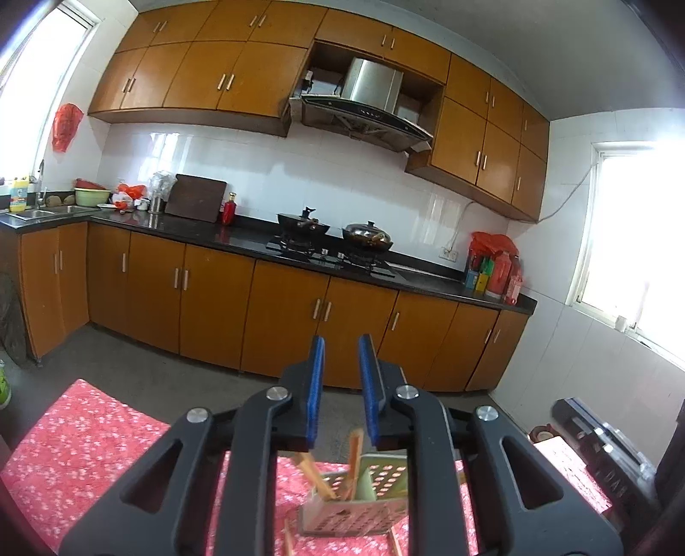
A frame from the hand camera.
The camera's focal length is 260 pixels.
Operator: what depth is point (471, 214) at
In metres, please. Round it.
Robot: 1.9
Operator: Checking: how far is point (173, 105) from my camera right now (metres)? Round it.
Robot: 1.1
Operator: Tell me how far into the scene point (532, 318) sits, measured from the camera. In metres, please. Round it.
Robot: 1.6
